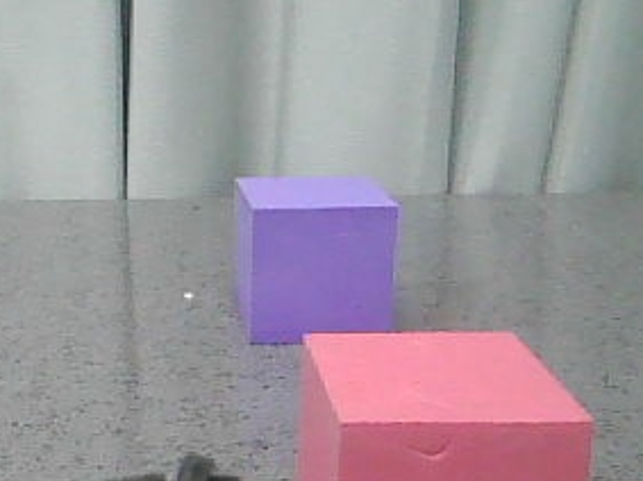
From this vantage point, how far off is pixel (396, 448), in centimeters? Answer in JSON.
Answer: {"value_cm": 26.3}
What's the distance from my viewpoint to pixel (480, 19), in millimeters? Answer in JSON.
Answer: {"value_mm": 740}
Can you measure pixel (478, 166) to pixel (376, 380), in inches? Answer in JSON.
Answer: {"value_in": 19.1}
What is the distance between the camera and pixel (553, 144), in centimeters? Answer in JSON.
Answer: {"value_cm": 76.7}
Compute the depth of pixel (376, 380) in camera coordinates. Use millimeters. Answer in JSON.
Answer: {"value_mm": 286}
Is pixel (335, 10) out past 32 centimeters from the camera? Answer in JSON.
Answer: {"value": true}
